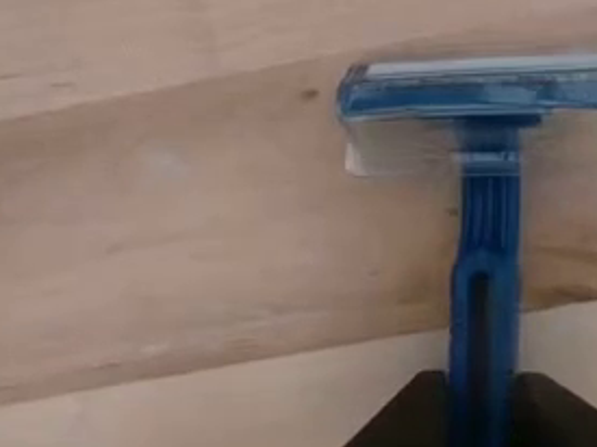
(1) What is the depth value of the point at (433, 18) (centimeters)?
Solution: roughly 11.2 cm
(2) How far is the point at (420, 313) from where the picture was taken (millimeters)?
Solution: roughly 109 mm
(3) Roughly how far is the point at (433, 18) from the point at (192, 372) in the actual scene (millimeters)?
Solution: roughly 68 mm
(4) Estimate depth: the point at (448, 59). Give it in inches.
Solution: roughly 4.4 in
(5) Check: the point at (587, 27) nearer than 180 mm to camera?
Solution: yep
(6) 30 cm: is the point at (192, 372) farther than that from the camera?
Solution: nope
